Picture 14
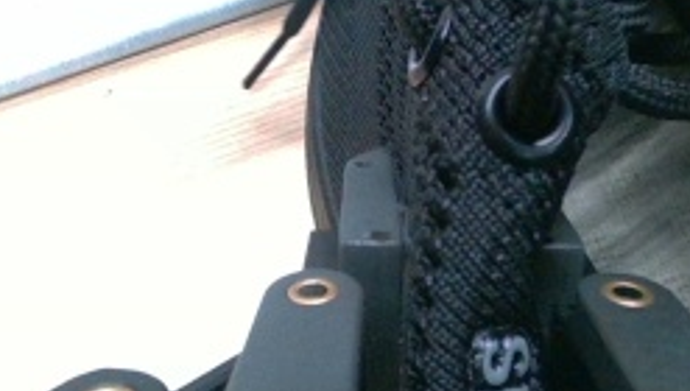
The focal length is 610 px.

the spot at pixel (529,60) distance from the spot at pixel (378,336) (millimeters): 42
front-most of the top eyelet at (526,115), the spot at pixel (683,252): top eyelet at (526,115)
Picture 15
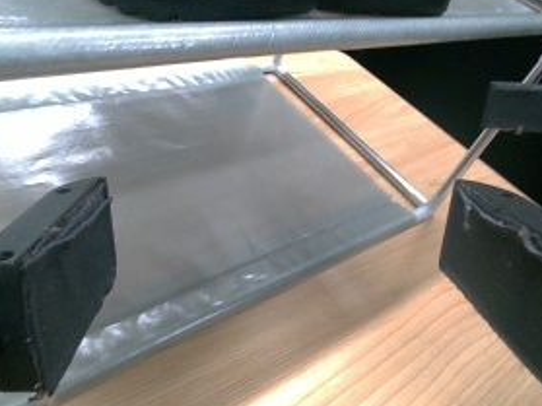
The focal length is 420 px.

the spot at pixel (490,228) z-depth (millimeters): 88
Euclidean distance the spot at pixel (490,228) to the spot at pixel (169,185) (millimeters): 286
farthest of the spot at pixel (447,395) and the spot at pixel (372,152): spot at pixel (372,152)
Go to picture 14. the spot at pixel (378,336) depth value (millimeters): 84
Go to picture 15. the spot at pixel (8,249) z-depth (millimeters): 67
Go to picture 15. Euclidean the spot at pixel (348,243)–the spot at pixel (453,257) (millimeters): 253
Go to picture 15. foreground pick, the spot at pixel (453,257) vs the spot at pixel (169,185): spot at pixel (453,257)
